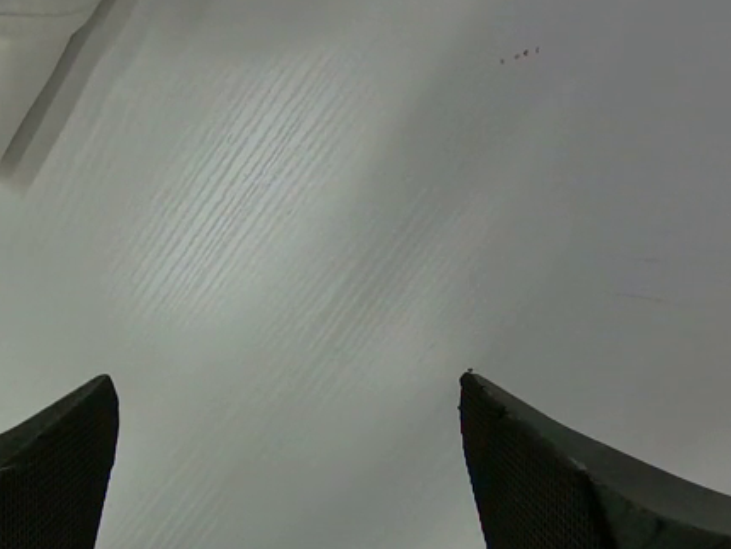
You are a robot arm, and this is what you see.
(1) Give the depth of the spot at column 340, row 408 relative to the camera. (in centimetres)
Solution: Around 28.0 centimeters.
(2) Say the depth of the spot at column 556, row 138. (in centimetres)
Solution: Around 24.7 centimeters.
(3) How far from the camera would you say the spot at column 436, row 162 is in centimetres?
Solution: Around 25.9 centimeters.
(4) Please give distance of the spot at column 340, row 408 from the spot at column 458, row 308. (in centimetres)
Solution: Around 6.6 centimeters.
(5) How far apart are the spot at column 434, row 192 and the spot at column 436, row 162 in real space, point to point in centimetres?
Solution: Around 1.2 centimeters.
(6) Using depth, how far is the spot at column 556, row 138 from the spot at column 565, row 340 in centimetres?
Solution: Around 7.4 centimeters.
